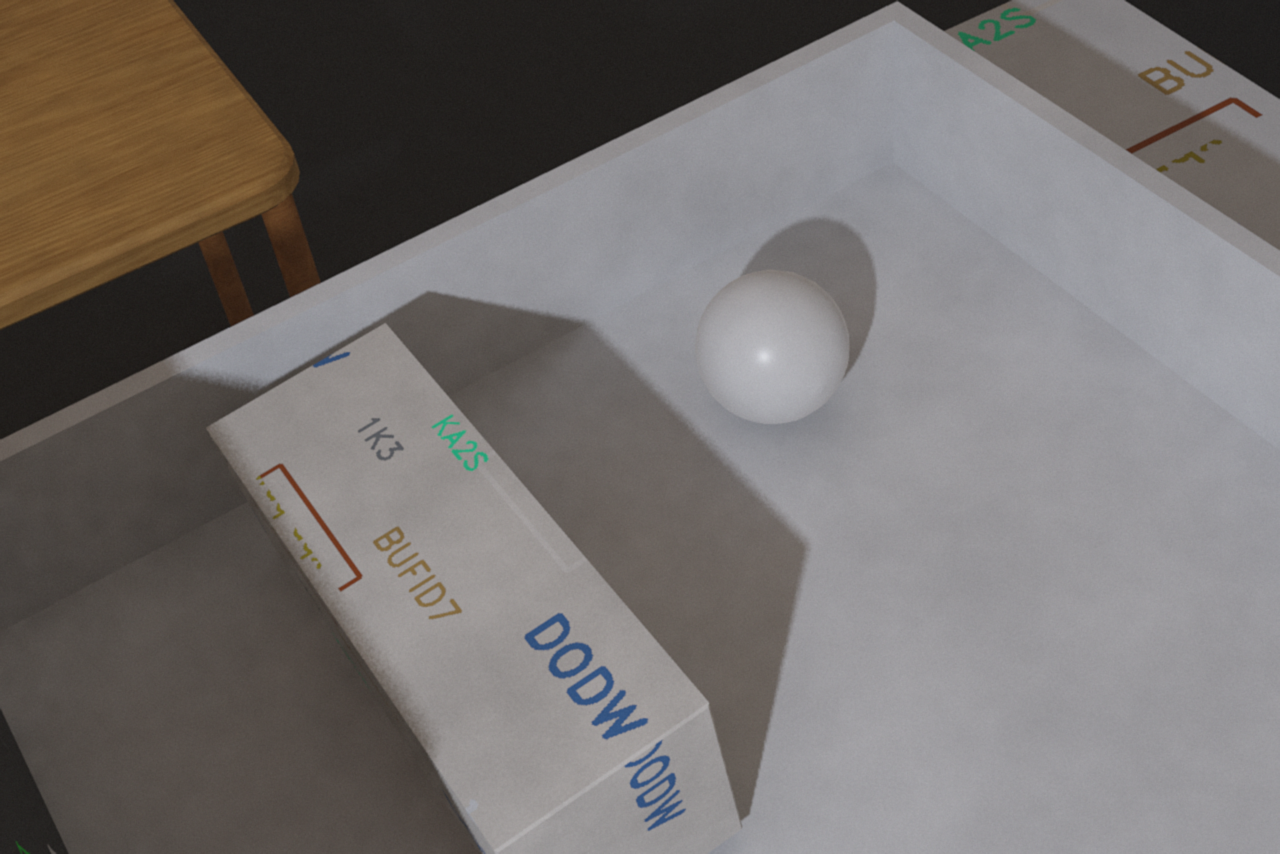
**Question:** For this image, determine the depth of the box @ (476, 617).
A) 2.01 meters
B) 0.24 meters
C) 0.49 meters
D) 0.99 meters
**Answer:** C

**Question:** the camera and the point at (18, 424) less than 3 meters apart?
A) Yes
B) No
**Answer:** A

**Question:** how far behind the point at (366, 607), depth-wise, is the point at (610, 268)?
A) 0.59 meters
B) 1.10 meters
C) 0.32 meters
D) 0.17 meters
**Answer:** D

**Question:** The point at (715, 364) is how far from the camera?
A) 0.16 meters
B) 1.17 meters
C) 0.60 meters
D) 0.31 meters
**Answer:** C

**Question:** So how far away from us is the ball @ (772, 347) in this picture?
A) 2.91 meters
B) 1.01 meters
C) 1.71 meters
D) 0.59 meters
**Answer:** D

**Question:** Determine whether the point at (530, 169) or the point at (99, 791) is closer to the camera.
A) the point at (99, 791)
B) the point at (530, 169)
**Answer:** A

**Question:** At what distance from the camera does the point at (228, 822) appear?
A) 0.54 meters
B) 0.13 meters
C) 0.27 meters
**Answer:** A

